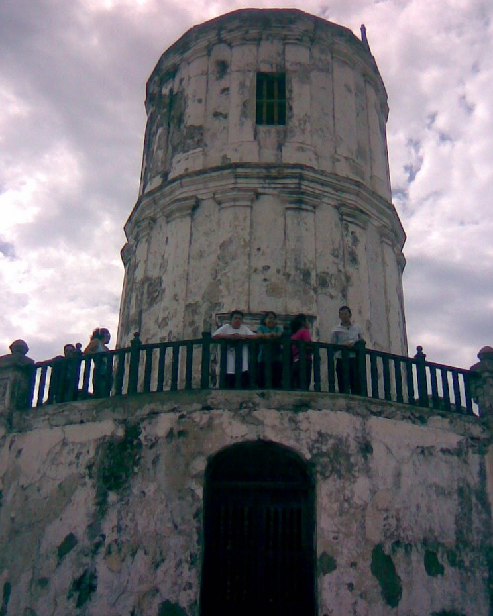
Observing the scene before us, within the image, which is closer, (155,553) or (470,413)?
(155,553)

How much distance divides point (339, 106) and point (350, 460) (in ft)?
30.5

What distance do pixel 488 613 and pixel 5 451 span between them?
316 inches

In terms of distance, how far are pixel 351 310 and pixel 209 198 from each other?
156 inches

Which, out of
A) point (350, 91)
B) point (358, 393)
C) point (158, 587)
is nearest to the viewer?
point (158, 587)

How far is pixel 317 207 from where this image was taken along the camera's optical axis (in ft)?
49.4

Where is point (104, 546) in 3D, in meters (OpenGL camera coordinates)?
(-2.07, -3.48, -10.10)

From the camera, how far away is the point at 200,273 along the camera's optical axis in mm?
14443

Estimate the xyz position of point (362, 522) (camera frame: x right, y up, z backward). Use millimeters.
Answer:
(1682, -3119, -10102)

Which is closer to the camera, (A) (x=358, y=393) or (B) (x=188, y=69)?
(A) (x=358, y=393)

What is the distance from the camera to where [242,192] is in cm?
1497

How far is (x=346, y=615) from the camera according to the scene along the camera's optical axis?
9.48m

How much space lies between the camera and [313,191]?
49.6 ft

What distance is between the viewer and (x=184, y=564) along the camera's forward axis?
32.0ft

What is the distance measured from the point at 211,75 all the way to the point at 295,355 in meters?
8.41

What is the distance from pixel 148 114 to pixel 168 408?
10.2 metres

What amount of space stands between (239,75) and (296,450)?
9.68 m

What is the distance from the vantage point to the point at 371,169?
652 inches

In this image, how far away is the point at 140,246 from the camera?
52.8 ft

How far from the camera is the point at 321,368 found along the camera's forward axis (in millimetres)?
13329

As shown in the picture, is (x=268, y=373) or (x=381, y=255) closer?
(x=268, y=373)

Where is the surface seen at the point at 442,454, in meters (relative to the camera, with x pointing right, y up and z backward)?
(3.14, -2.34, -11.15)

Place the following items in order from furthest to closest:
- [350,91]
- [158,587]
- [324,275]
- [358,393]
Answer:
[350,91]
[324,275]
[358,393]
[158,587]
